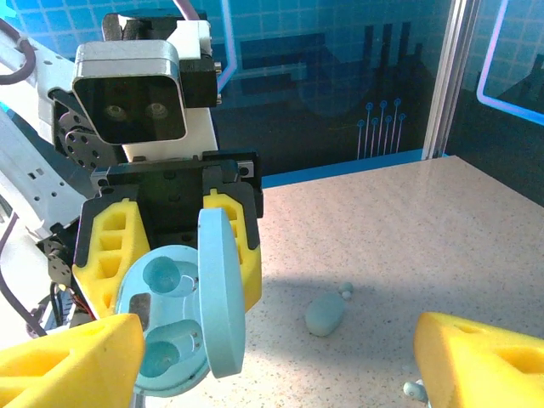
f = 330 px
Is the pale blue earbud located at x=324, y=314 found to the left or right of the case located at x=167, y=327 in this wrist-cam image?
Answer:
right
Versus the pale blue earbud located at x=324, y=314, is the case located at x=167, y=327 closer or farther in camera depth?
Answer:
closer
